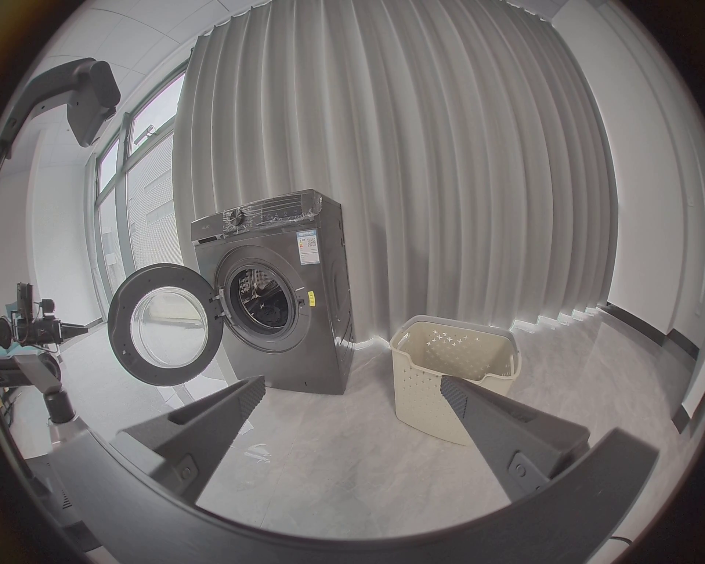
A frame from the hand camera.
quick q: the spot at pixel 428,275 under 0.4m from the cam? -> Nope
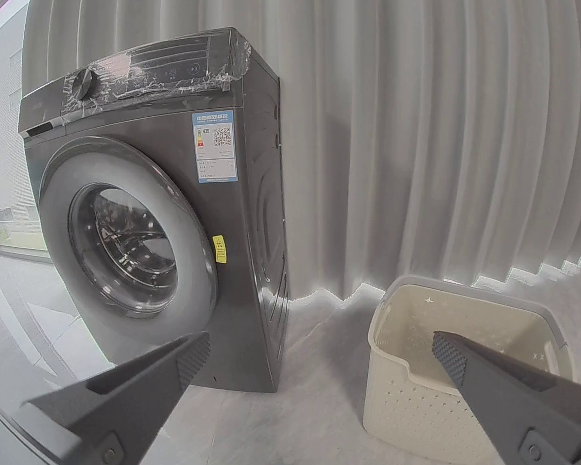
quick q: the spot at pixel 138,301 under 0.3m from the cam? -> Nope
